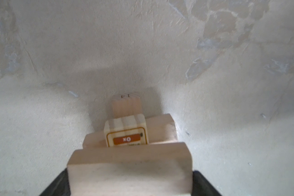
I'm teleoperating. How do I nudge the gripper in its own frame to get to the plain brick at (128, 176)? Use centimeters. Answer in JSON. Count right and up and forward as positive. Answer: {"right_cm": -0.1, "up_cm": -0.1, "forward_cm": -0.6}
